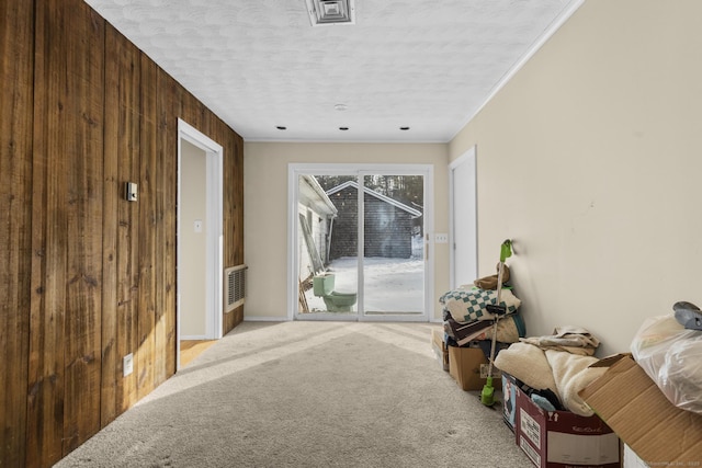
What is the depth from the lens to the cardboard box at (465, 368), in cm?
265.4
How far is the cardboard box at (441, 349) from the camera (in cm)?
316.6
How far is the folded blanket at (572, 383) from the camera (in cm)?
169.1
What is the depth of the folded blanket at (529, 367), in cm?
188.5
